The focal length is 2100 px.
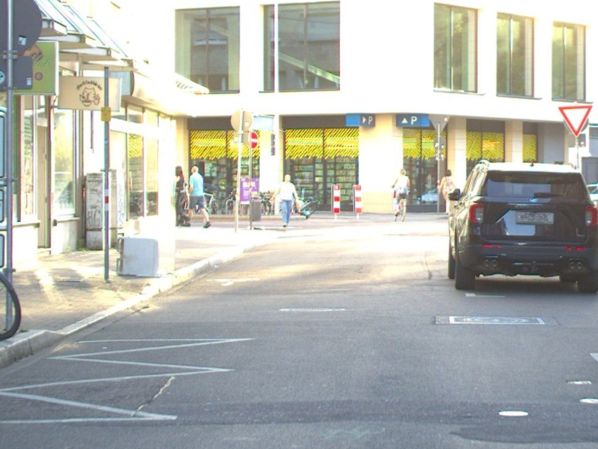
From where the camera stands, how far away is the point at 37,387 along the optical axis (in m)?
15.6

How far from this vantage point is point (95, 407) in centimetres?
1424

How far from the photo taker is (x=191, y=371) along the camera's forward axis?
16.8m

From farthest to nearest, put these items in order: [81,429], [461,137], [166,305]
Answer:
[461,137], [166,305], [81,429]

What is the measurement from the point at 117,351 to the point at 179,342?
32.3 inches

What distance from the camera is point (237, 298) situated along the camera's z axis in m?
26.8

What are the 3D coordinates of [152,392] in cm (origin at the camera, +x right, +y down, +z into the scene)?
(-106, 120, 1518)

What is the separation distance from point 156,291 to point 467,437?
1585cm

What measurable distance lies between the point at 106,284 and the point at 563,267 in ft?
20.2

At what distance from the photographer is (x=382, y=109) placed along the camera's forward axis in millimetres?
79618

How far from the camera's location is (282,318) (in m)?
22.8

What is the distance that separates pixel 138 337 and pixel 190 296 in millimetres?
6684

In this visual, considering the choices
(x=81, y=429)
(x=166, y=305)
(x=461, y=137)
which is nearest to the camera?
(x=81, y=429)

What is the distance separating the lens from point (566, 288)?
2834 centimetres

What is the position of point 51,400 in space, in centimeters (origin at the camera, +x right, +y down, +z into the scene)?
(-172, 122, 1471)

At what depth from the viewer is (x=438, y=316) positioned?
897 inches

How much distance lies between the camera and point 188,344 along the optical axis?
63.9 ft

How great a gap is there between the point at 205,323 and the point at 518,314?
3.58 m

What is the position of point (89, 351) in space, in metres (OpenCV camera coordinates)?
(-1.88, 1.14, 19.03)

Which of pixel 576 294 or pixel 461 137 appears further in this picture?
pixel 461 137

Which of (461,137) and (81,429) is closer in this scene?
(81,429)

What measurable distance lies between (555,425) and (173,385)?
11.9ft
